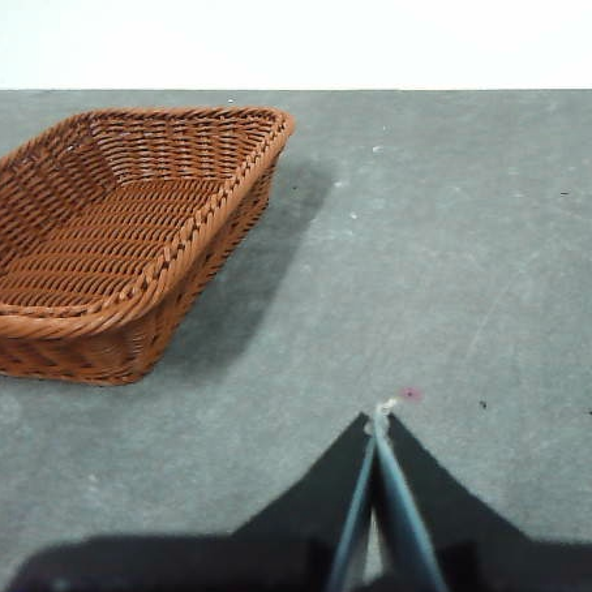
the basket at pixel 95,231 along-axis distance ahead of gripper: 310 mm.
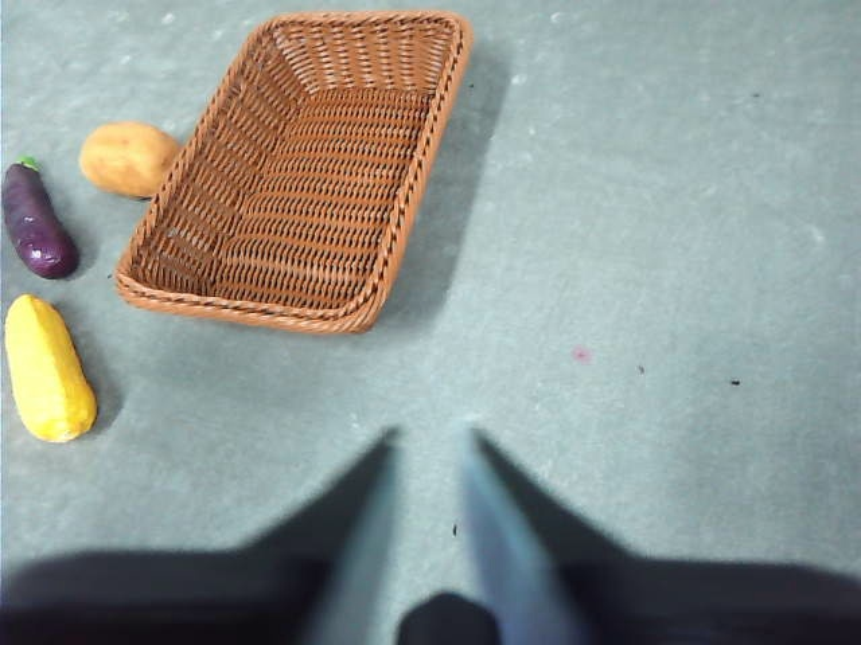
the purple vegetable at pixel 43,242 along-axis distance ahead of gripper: 334 mm.
